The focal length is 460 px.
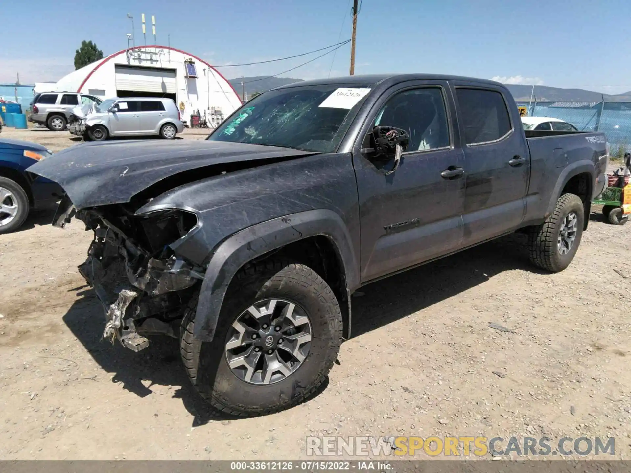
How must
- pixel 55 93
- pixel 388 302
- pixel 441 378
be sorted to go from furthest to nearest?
pixel 55 93, pixel 388 302, pixel 441 378

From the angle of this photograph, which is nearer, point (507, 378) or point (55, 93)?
point (507, 378)

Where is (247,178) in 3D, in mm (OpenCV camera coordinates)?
(-379, -325, 2551)

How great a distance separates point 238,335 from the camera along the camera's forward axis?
2.54 m

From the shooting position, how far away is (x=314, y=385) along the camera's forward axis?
2.82 m

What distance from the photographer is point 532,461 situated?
248cm

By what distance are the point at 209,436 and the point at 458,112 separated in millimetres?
3031

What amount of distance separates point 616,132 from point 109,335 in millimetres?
19810

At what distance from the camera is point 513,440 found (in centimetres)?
261

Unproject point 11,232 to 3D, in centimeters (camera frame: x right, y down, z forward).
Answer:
(-406, -6, 608)

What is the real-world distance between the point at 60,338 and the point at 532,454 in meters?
3.36

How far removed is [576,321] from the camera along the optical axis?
160 inches

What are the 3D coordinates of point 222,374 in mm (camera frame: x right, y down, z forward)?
(-514, 763, 2518)

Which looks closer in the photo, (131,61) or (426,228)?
(426,228)

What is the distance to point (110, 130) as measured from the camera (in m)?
19.3

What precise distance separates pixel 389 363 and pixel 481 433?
2.69ft

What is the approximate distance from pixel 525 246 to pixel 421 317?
2642 mm

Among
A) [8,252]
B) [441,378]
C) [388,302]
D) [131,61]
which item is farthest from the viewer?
[131,61]

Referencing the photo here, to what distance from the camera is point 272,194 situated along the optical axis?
2.55m

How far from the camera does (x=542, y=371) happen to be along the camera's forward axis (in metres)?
3.28

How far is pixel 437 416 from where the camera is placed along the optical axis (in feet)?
9.12

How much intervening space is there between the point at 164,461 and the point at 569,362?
9.47 feet

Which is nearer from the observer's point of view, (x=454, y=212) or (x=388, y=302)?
(x=454, y=212)
